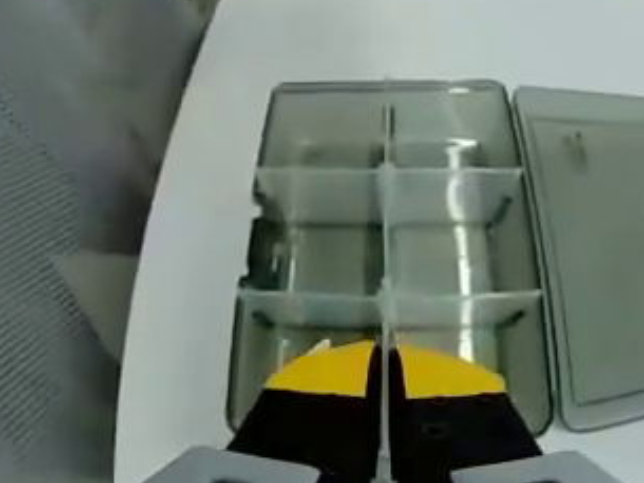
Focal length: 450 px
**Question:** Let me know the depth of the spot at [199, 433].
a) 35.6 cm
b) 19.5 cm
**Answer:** b)

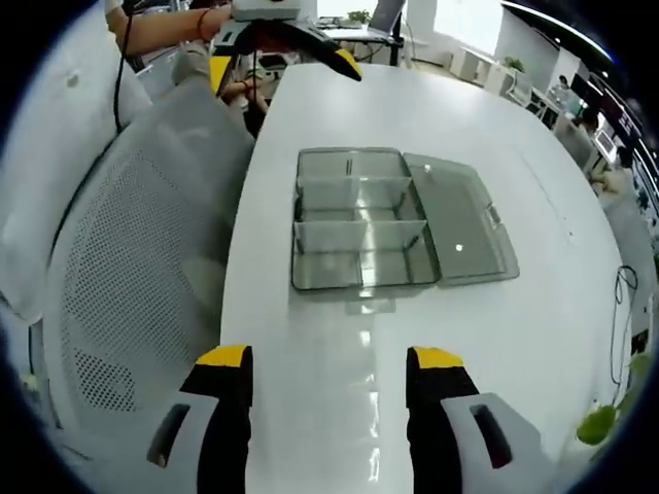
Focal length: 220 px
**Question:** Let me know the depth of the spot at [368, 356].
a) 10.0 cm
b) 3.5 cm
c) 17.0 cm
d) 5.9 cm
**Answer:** c)

